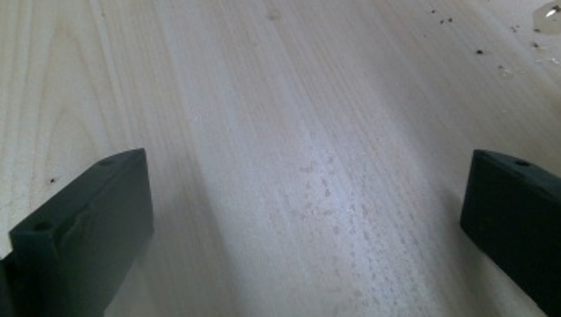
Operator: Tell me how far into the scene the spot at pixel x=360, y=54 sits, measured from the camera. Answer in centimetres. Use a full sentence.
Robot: The distance between the lens and the spot at pixel x=360, y=54 is 12.7 centimetres.
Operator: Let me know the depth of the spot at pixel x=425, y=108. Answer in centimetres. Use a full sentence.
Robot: The spot at pixel x=425, y=108 has a depth from the camera of 11.8 centimetres.
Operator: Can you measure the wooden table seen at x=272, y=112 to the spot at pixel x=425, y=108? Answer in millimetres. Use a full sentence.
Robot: The segment joining the wooden table seen at x=272, y=112 and the spot at pixel x=425, y=108 has a length of 51 millimetres.
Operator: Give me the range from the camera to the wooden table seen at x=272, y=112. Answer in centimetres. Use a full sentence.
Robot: The range from the camera to the wooden table seen at x=272, y=112 is 11.6 centimetres.
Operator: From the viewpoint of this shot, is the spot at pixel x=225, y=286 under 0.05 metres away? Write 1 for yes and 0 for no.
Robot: 0
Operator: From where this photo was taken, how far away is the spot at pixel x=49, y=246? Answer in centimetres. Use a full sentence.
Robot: In camera coordinates, the spot at pixel x=49, y=246 has a depth of 5.3 centimetres.
